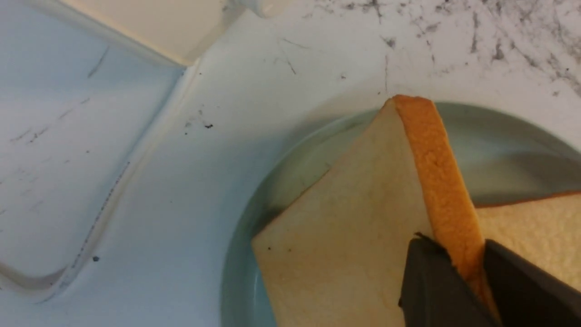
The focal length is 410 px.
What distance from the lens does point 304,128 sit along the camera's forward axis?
0.206 meters

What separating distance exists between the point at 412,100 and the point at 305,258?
7.5 cm

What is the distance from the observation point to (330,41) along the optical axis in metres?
0.210

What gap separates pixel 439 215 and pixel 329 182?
5.6cm

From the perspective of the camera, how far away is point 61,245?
238 mm

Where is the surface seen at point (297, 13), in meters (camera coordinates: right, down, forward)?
(0.002, -0.081, 0.214)

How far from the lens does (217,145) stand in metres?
0.217

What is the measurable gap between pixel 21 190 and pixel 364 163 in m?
0.216

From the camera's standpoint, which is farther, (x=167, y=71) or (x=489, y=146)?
(x=167, y=71)

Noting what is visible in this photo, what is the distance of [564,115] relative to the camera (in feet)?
0.603

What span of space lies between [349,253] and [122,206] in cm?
14.1

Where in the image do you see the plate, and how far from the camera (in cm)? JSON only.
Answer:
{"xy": [235, 272], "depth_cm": 20.2}

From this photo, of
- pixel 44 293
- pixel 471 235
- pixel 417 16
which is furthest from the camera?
pixel 44 293

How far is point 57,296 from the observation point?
0.237 m

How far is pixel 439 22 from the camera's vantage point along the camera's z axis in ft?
0.649

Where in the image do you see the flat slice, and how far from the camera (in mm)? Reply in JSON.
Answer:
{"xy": [521, 227], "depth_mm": 153}

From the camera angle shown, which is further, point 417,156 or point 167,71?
point 167,71

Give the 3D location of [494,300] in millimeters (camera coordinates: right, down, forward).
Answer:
(48, 31, 98)

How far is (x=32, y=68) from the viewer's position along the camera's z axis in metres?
0.248
